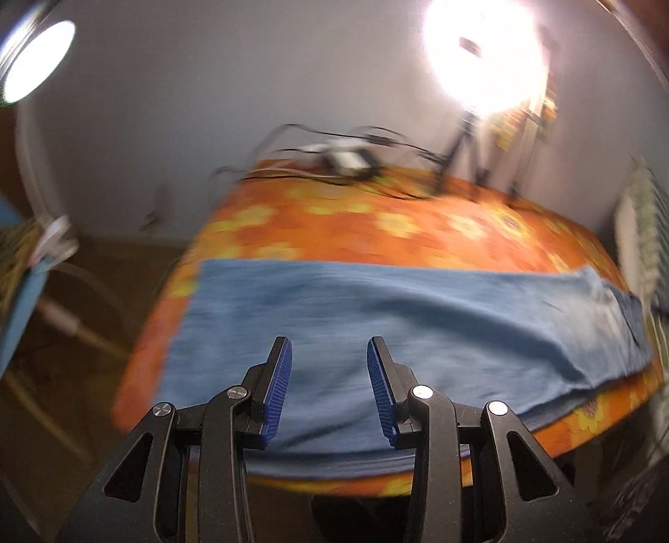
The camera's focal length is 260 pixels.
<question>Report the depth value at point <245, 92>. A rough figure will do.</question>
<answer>47 cm</answer>
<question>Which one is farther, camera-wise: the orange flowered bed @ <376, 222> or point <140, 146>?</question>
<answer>Point <140, 146></answer>
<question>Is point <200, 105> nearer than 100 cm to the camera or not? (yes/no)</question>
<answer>Yes</answer>
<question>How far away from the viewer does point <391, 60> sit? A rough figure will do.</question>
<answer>39 cm</answer>
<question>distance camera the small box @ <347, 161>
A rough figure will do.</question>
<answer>48 cm</answer>
